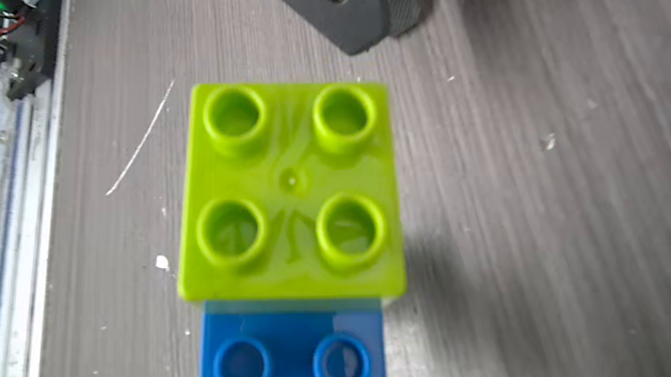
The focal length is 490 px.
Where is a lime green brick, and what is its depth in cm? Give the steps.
Pixel: (290, 221)
Opposite edges: (291, 84), (292, 300)
Size in pixels = √((292 - 291)² + (300 - 84)²) = 216 px
Actual size ≈ 3.3 cm
Depth = focal length · actual size / size in pixels = 490 · 3.3 / 216 = 7.5 cm
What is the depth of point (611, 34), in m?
0.145
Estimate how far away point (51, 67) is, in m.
0.389
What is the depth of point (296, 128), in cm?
8.1
